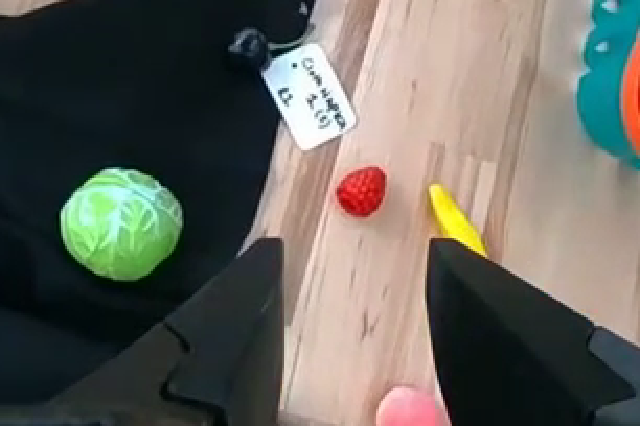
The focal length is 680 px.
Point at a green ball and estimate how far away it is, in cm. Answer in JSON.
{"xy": [124, 222], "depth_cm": 28.6}
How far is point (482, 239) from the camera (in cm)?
36.6
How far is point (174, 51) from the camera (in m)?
0.34
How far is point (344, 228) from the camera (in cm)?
35.2
